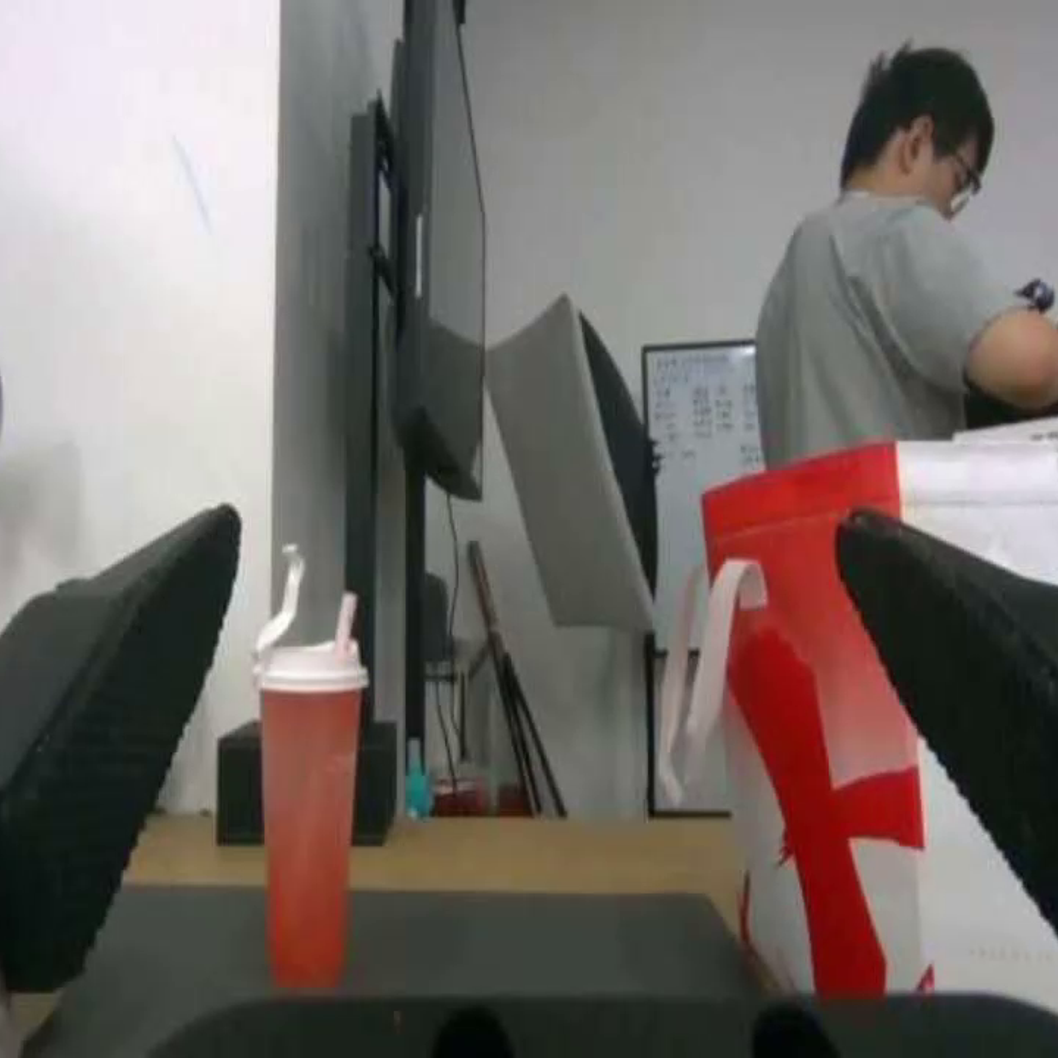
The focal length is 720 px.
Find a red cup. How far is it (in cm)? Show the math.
Location: (312, 685)
Endpoints: (265, 817), (351, 815)
Size in pixels = sqrt((351 - 265)^2 + (817 - 815)^2) = 86 px
Actual size ≈ 6.5 cm
Depth = focal length * actual size / size in pixels = 720 * 6.5 / 86 = 54.4 cm
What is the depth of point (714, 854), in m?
0.838
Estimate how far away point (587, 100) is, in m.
3.285
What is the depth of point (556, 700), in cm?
313.6
